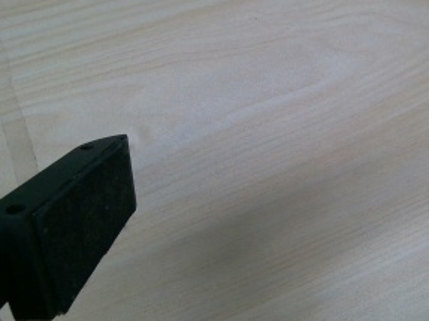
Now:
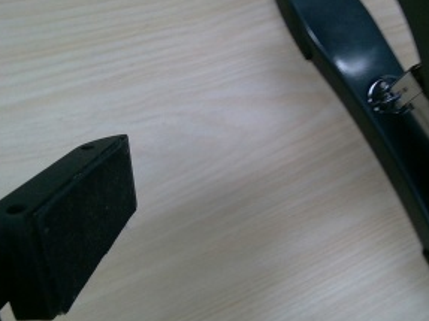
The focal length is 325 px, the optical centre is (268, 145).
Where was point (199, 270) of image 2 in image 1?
[411, 161]
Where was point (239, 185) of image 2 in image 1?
out of view
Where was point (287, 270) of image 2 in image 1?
out of view
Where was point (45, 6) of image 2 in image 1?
out of view
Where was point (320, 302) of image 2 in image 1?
out of view
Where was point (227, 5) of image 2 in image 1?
out of view
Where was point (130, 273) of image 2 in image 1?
[346, 161]
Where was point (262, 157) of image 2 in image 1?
out of view
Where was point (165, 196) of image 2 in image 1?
[366, 90]
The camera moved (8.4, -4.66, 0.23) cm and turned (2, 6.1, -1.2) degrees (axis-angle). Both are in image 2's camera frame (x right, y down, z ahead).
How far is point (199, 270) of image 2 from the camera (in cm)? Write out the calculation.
Match in image 1: (411, 161)
Lens distortion: small
Corrected for the turn = (411, 161) rotated by (-2, -6.1, 1.2) degrees = (371, 174)
Shift in x = 371 - 199 = 172 px
Pixels from centre = 371 - 268 = 103 px
Depth = (focal length * move right - pixels from centre * move ahead) / shift = (325 * 8.4 - 103 * 0.23) / 172 = (2730 - 23.69) / 172 = 2706.31 / 172 = 15.7 cm
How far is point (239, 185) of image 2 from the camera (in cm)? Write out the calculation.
Match in image 1: out of view, so can't triangulate
Estimated depth ≈ 17.1 cm
